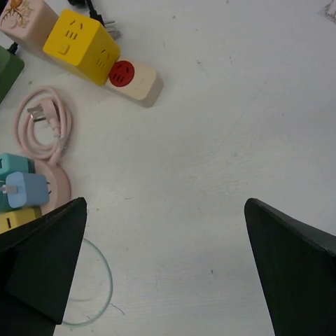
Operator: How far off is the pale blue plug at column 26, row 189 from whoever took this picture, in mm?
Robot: Roughly 330mm
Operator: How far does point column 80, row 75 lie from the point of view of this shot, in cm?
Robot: Roughly 36.6cm
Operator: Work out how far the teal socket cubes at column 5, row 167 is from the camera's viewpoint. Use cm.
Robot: Roughly 33.6cm
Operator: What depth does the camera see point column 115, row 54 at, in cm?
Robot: Roughly 35.8cm
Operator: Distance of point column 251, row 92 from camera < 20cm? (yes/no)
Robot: No
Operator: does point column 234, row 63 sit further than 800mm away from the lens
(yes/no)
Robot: No
